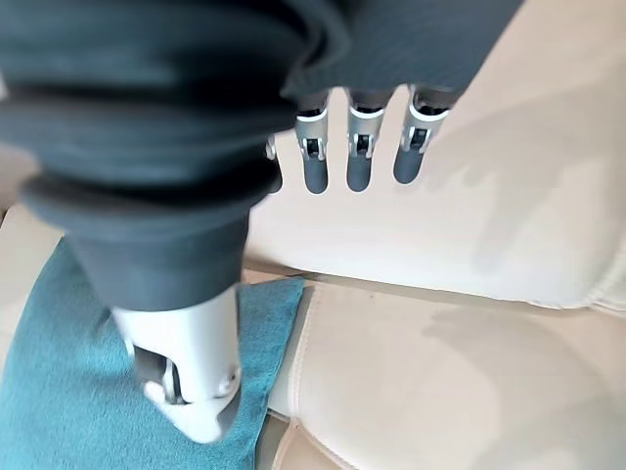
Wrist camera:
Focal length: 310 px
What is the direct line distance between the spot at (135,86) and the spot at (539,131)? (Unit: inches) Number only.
9.6
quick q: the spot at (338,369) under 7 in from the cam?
no
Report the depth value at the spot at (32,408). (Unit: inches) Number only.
13.7
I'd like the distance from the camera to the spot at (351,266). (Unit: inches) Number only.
12.9
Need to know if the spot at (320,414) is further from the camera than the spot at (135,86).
yes
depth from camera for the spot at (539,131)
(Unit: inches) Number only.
7.9
